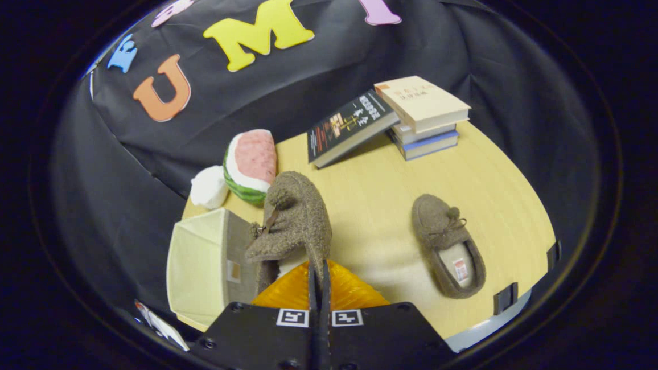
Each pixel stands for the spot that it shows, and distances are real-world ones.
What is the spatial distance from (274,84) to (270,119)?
169mm

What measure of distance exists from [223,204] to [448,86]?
3.819ft

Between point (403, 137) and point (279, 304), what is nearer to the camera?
point (279, 304)

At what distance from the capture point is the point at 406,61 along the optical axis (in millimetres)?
542

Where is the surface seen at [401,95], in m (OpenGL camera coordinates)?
(0.196, 0.272, -0.408)

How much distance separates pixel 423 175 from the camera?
38.4cm

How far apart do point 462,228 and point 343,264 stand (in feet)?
0.738

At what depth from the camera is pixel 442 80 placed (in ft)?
1.999

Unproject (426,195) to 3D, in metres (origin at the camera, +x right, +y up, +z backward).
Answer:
(0.184, -0.024, -0.314)

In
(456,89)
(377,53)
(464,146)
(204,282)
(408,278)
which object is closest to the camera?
(408,278)

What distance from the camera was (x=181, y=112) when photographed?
528 millimetres

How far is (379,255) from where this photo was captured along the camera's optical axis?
30.4 cm

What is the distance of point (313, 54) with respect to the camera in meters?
0.493

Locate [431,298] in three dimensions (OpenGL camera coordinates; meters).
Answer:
(0.170, -0.218, -0.208)

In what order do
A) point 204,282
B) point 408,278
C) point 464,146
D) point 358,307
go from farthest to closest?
point 464,146
point 204,282
point 408,278
point 358,307

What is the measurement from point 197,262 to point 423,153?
2.130ft

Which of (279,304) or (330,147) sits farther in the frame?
(330,147)

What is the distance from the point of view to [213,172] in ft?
1.714

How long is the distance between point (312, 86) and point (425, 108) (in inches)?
17.52

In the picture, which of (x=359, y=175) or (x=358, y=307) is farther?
(x=359, y=175)

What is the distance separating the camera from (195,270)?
30.7cm

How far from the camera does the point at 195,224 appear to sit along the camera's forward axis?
0.322 metres

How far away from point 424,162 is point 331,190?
247 mm
